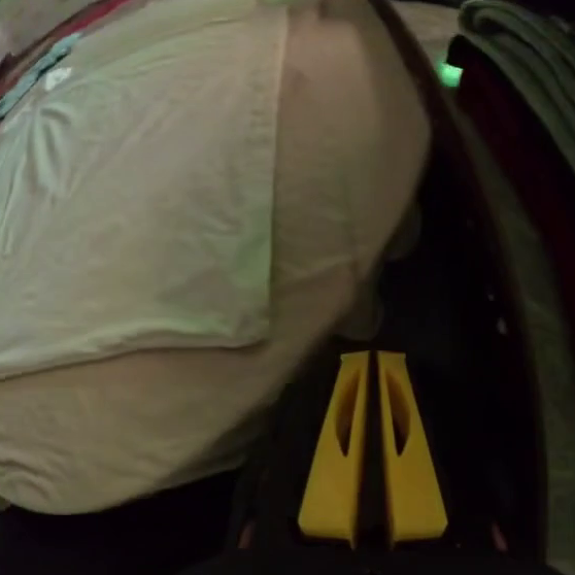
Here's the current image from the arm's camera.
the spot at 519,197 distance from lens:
0.175 metres
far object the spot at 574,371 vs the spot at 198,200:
the spot at 198,200
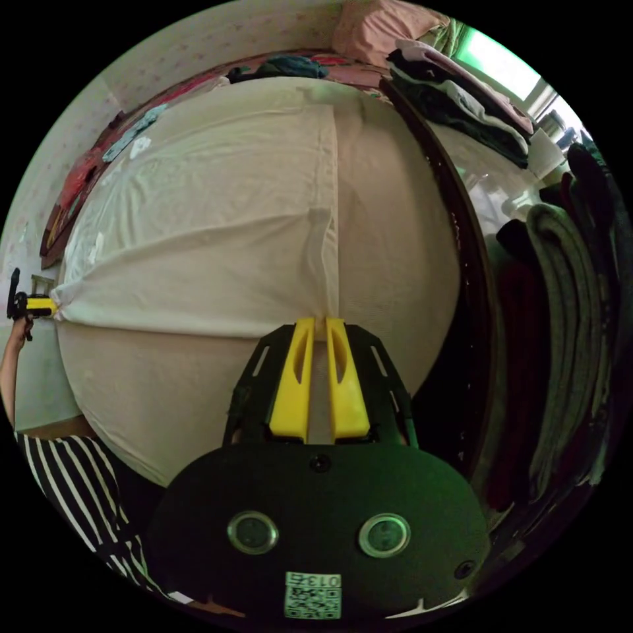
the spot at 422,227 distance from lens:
0.198 metres
